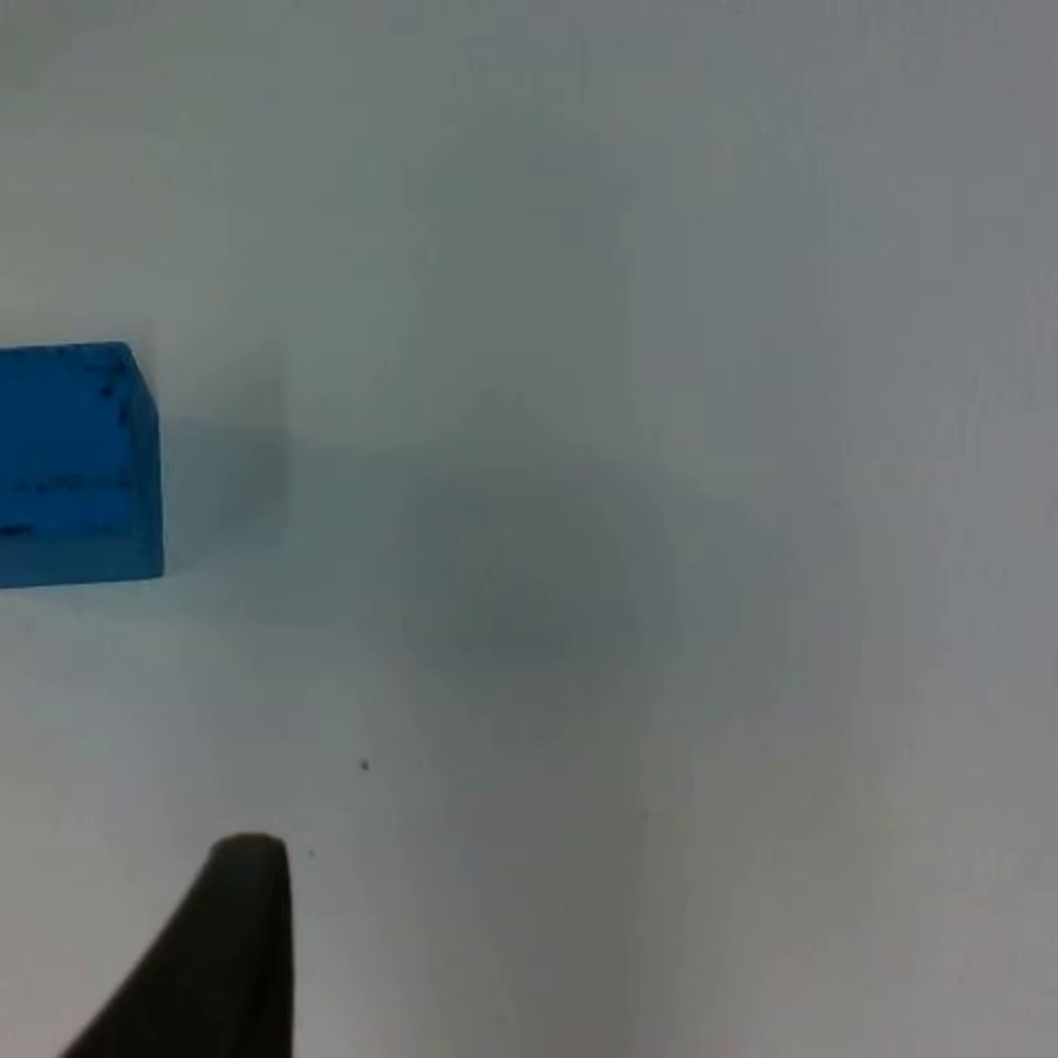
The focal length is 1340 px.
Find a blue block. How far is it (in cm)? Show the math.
Location: (40, 430)
Edges: (35, 346), (47, 582)
Apparent span = √((47 - 35)² + (582 - 346)²) = 236 px
Physical span ≈ 6.3 cm
Depth = focal length × physical span / apparent span = 1340 × 6.3 / 236 = 35.8 cm
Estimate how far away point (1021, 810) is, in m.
0.349
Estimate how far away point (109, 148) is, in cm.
40.7
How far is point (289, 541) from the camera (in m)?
0.372
